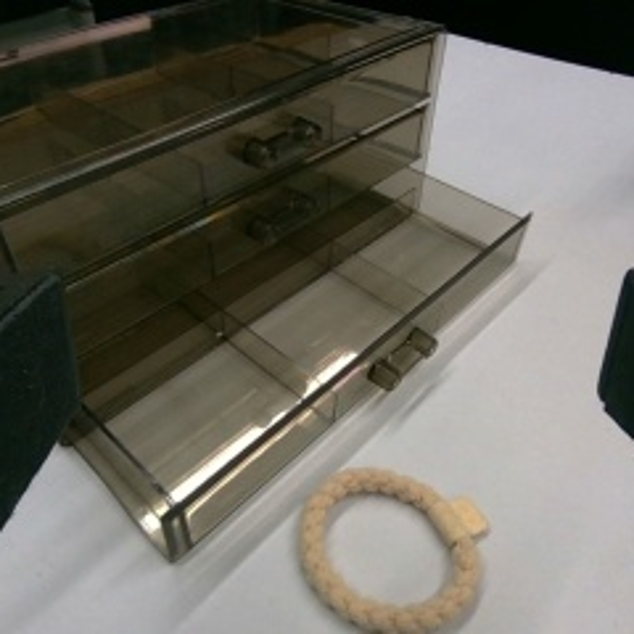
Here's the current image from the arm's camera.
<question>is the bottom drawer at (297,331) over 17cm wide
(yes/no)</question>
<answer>no</answer>
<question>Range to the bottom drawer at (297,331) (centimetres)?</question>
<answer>about 26.7cm</answer>
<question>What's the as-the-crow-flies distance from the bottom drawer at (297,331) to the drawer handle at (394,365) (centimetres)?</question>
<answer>about 5.5cm</answer>
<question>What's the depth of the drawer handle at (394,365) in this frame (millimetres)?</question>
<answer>about 231mm</answer>
